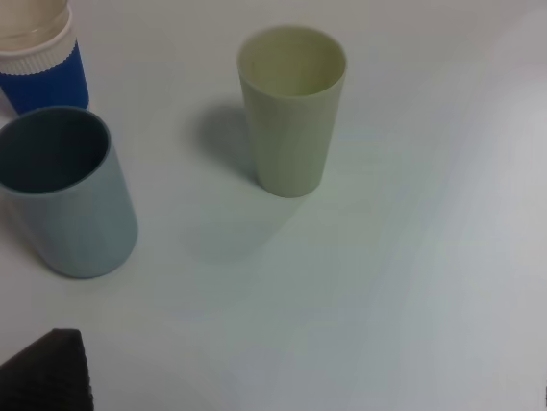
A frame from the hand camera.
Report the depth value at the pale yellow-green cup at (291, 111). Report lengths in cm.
35.9 cm
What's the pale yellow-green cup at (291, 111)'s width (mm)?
62 mm
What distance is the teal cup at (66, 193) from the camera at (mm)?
319 mm
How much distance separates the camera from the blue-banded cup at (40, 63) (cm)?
41.7 cm
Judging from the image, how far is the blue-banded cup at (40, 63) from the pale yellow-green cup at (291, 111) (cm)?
19.5 cm
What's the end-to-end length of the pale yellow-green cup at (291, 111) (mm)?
120 mm
